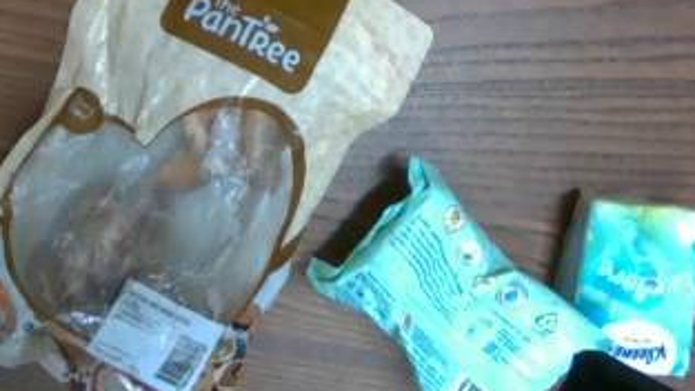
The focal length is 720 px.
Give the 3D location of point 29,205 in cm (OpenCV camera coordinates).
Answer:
(-13.7, 0.5, 29.7)

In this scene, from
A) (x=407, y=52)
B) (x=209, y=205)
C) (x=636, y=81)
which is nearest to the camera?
(x=209, y=205)

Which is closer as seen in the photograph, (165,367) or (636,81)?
(165,367)

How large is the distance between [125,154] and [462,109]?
15.7cm

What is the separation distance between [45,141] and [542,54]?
0.231 m

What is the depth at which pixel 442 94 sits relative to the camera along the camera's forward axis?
0.346m

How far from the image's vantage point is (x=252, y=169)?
0.313m

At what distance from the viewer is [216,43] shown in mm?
296

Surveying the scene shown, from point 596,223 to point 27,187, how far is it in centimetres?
24.7

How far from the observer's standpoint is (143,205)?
0.303 m

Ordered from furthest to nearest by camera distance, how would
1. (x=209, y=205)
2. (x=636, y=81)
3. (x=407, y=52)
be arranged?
(x=636, y=81), (x=407, y=52), (x=209, y=205)

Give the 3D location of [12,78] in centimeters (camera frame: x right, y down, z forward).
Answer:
(-15.7, -5.4, 31.5)

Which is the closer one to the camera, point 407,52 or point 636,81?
point 407,52

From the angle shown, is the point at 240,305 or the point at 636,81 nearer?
the point at 240,305

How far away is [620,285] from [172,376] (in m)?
0.196

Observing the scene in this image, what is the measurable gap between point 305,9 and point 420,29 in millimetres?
58

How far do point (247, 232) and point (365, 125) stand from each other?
0.072 metres

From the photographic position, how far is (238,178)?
1.021 ft

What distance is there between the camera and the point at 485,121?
35.1 centimetres

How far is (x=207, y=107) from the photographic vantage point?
0.980 feet

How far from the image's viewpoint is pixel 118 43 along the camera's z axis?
0.982 ft

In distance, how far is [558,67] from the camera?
35.3 cm

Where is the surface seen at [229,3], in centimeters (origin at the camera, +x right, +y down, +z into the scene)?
(-5.0, -8.2, 30.0)
